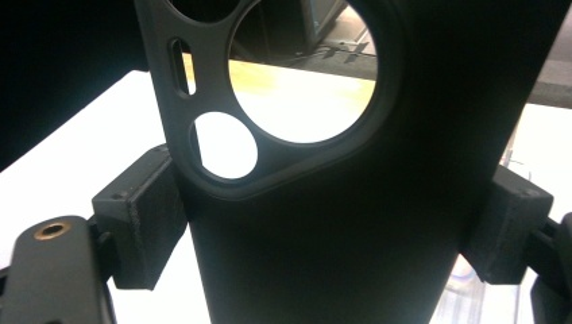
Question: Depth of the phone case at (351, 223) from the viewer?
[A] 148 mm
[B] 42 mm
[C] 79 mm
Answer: C

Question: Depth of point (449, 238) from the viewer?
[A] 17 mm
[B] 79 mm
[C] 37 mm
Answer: B

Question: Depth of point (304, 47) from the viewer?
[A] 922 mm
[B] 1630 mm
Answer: B

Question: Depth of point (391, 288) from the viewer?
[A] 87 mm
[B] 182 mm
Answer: A

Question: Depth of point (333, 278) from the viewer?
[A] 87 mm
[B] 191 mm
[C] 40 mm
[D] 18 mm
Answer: A

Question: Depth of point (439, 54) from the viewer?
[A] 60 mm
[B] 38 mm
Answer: A

